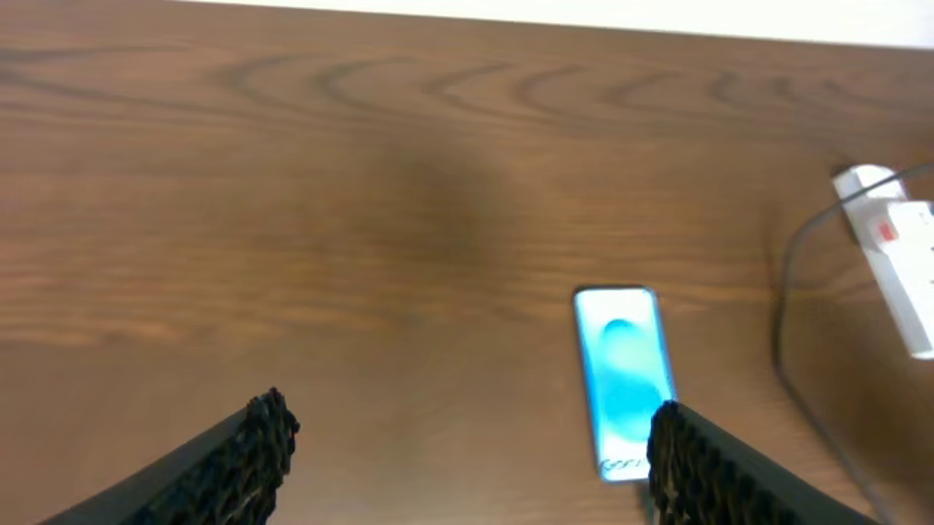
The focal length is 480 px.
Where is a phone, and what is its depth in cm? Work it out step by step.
Position in the image: (628, 371)
Endpoints: (615, 286), (643, 478)
Apparent size = √((643 − 615)² + (478 − 286)²) = 194 px
Actual size ≈ 15.9 cm
Depth = focal length × actual size ÷ apparent size = 480 × 15.9 ÷ 194 = 39.3 cm
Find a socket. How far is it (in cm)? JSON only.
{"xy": [883, 216], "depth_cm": 46.6}
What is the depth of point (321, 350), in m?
0.371
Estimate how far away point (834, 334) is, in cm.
45.9
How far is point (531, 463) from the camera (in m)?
0.368
